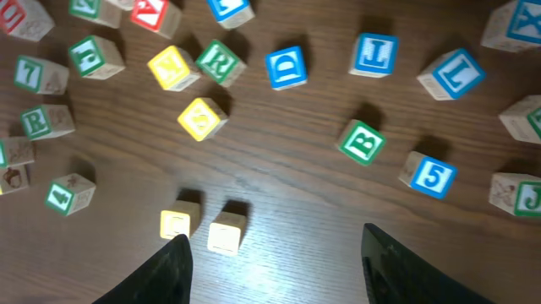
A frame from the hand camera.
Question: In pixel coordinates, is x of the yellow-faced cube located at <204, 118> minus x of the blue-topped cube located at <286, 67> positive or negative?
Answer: negative

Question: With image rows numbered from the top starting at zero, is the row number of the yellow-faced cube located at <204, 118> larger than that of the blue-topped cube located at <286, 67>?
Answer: yes

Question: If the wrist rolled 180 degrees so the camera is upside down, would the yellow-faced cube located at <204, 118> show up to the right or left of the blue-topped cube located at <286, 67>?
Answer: right

